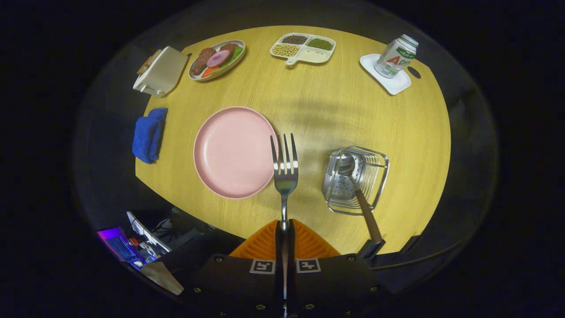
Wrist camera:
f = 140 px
<question>Tell me how far into the scene the surface at (180, 110) sits, measured from the camera. Use cm. Tell me briefly.</question>
<answer>It's about 32.6 cm away.</answer>
<question>Along the viewing direction, how far away is the surface at (394, 139) (cm)? Tell me briefly.</question>
<answer>23.7 cm, roughly.</answer>
<question>Looking at this photo, what's the depth of the pink plate seen at (229, 152) (cm)? Tell me briefly.</question>
<answer>29.6 cm from the camera.</answer>
